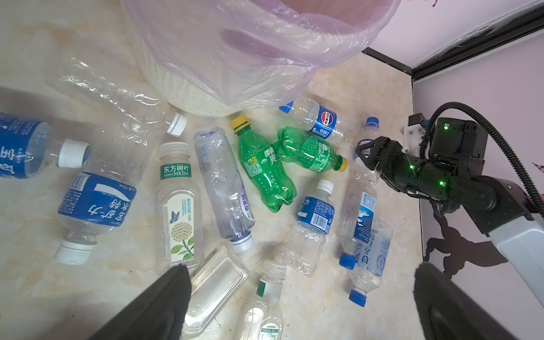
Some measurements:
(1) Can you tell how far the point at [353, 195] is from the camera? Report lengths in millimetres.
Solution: approx. 513 mm
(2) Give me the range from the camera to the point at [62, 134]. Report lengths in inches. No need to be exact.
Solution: approx. 13 in
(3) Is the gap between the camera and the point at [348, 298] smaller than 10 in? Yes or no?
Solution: no
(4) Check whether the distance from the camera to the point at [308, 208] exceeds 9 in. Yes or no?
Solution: yes
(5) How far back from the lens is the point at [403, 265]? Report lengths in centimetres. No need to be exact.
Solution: approx. 60 cm
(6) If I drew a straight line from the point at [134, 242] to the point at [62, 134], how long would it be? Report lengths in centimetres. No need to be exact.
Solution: approx. 16 cm
